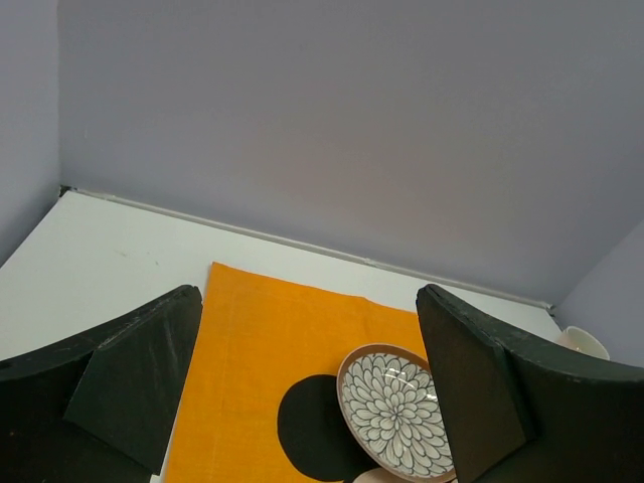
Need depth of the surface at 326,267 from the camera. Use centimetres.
79.3

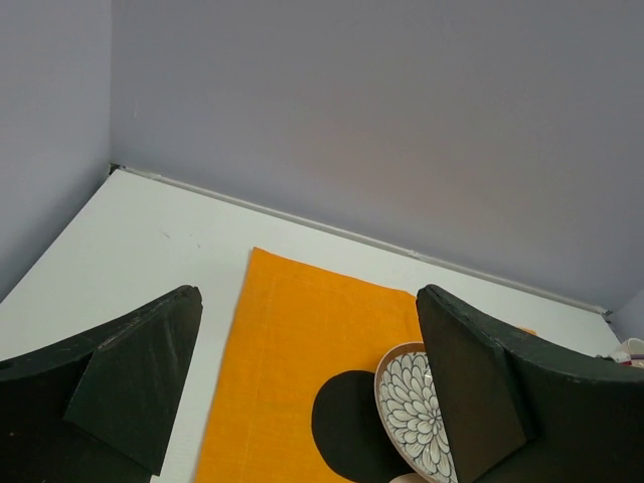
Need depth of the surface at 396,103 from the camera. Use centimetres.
64.8

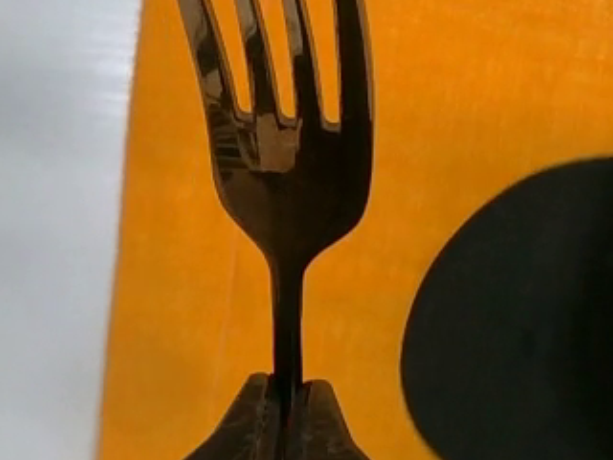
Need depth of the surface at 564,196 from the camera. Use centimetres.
28.5

